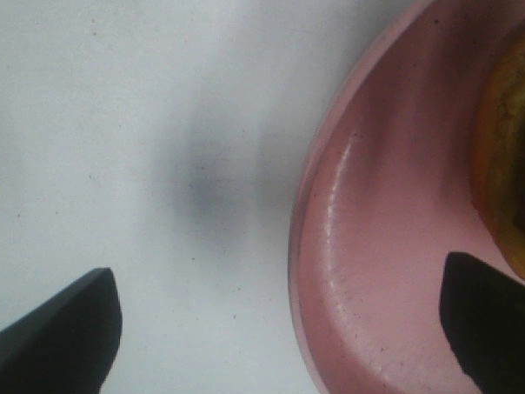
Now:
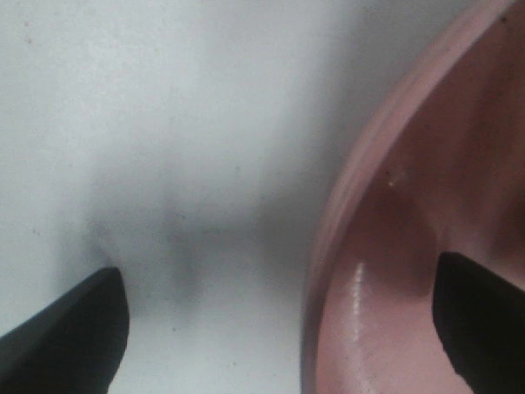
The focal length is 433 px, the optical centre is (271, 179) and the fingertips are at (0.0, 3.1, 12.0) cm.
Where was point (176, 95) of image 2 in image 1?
[198, 74]
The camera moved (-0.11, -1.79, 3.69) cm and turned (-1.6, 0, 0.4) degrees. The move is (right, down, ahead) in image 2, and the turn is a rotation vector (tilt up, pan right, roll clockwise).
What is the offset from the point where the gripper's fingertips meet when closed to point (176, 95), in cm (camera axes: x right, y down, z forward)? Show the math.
In image 1: (198, 74)
Lens distortion: small
Corrected for the turn = (198, 74) rotated by (1.6, 0, -0.4) degrees = (197, 62)
Disparity in y = 62 − 95 = -33 px
Pixels from centre = 62 − 179 = -117 px
Depth = (focal length × move down − pixels from centre × move ahead) ÷ disparity = (433 × (-1.79) − (-117) × 3.69) ÷ (-33) = (-775.07 − (-431.73)) ÷ (-33) = -343.34 ÷ (-33) = 10.4 cm
Right of the camera = (x − centre x) × depth ÷ focal length = (176 − 271) × 10.4 ÷ 433 = -2.3 cm
Down from the camera = (y − centre y) × depth ÷ focal length = (95 − 179) × 10.4 ÷ 433 = -2.0 cm
From the fingertips = (right, down, depth) − fingertips = (-2.3, -2.0, 10.4) − (0.0, 3.1, 12.0) = (-2.3, -5.1, -1.6) cm
Between the fingers? no
